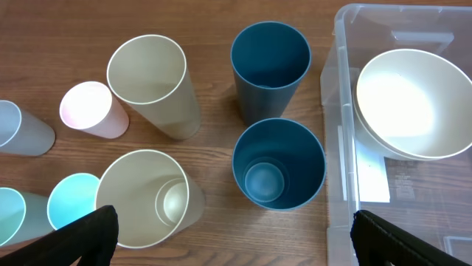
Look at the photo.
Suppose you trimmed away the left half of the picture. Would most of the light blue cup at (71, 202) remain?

no

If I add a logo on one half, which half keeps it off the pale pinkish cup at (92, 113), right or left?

right

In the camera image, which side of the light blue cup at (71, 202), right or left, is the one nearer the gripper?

right

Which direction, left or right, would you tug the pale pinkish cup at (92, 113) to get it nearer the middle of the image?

right

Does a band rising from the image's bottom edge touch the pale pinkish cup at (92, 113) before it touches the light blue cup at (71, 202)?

no

